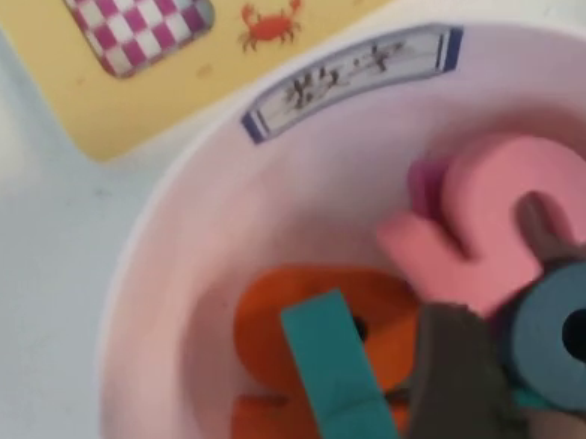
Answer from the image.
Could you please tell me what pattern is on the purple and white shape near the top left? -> It has a checked pattern of purple and white squares.
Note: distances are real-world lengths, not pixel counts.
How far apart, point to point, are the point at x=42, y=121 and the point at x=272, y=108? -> Roughly 5.8 cm
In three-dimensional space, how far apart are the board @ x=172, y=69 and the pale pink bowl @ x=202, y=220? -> Roughly 3.3 cm
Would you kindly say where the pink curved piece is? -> It is inside the bowl, on the right-hand side of the picture.
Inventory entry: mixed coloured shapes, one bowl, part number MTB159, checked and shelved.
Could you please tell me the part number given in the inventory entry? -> MTB159
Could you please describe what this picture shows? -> A pale pink bowl holding colourful toy-like shapes in pink, orange, teal and blue sits on a pale surface, beside a yellow item printed with a red crab and a checked pattern.
